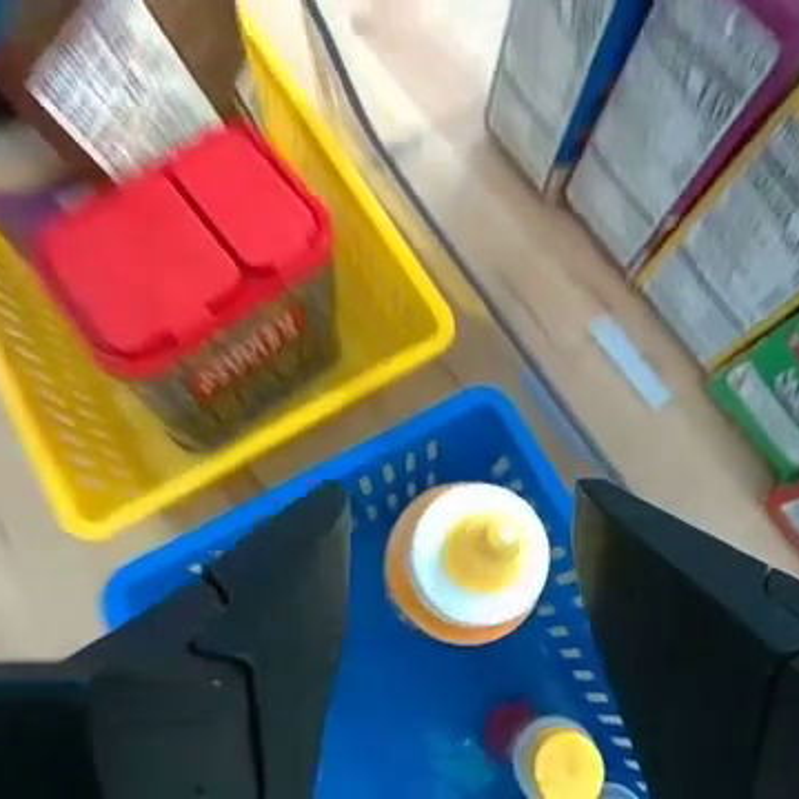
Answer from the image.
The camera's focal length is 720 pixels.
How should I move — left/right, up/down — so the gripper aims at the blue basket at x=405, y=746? Left by 1.2 centimetres; down by 11.7 centimetres
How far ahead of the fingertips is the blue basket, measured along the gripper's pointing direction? 6.8 centimetres
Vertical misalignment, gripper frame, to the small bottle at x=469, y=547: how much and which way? Down by 1.7 centimetres
